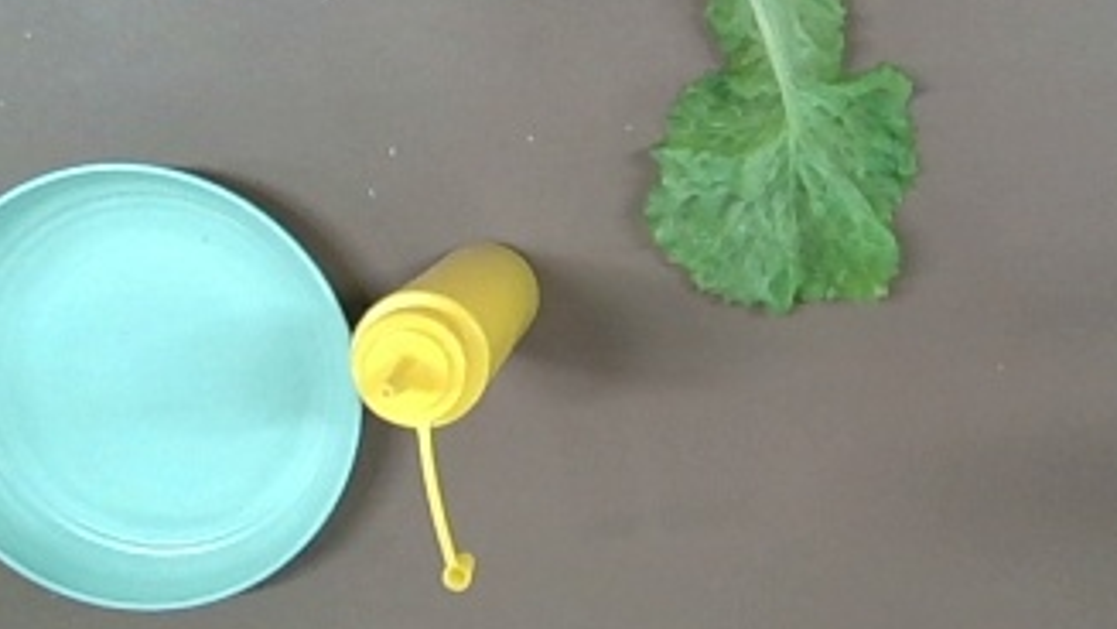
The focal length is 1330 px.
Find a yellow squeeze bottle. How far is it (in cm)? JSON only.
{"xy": [435, 343], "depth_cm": 43.1}
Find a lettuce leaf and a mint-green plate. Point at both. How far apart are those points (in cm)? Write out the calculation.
Lettuce leaf: pixel (783, 155), depth ≈ 55.9 cm
Mint-green plate: pixel (131, 387), depth ≈ 58.7 cm
Offset across the image ≈ 30.6 cm
Depth offset = 58.7 − 55.9 = 2.8 cm
Straight-line distance = √(offset across the image² + depth offset²) = √(30.6² + 2.8²) = 30.7 cm
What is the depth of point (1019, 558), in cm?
60.1
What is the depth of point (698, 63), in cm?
57.2
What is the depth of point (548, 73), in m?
0.573
